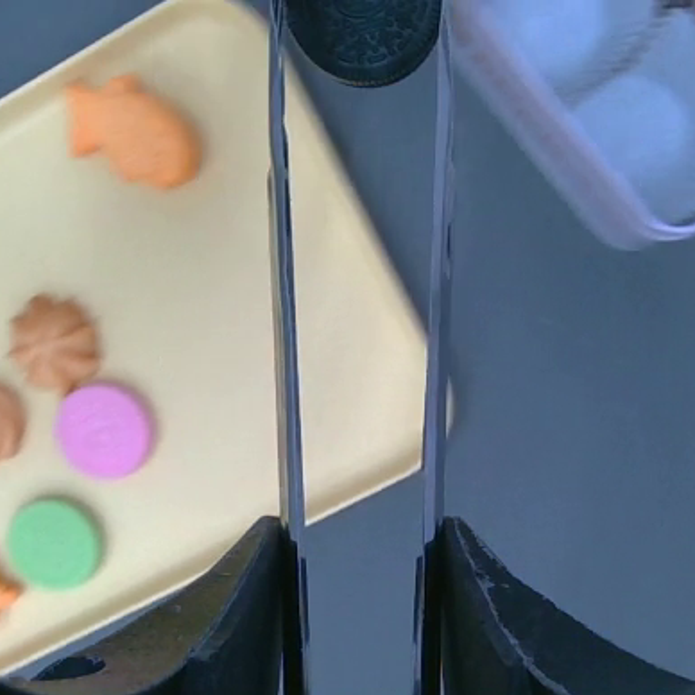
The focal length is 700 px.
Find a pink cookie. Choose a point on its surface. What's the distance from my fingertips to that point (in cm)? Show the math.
Where the fingertips would meet: pixel (363, 531), depth: about 14.9 cm
Pink cookie: pixel (104, 429), depth: about 31.6 cm
Ahead = object depth - fingertip depth = 31.6 - 14.9 = 16.7 cm
Right of the fingertips: about -12.1 cm
Down from the fingertips: about -2.3 cm
Total distance = sqrt(ahead^2 + right^2 + down^2) = sqrt(16.7^2 + (-12.1)^2 + (-2.3)^2) = 20.8 cm
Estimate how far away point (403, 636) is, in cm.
33.8
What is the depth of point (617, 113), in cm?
28.5
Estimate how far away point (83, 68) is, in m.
0.291
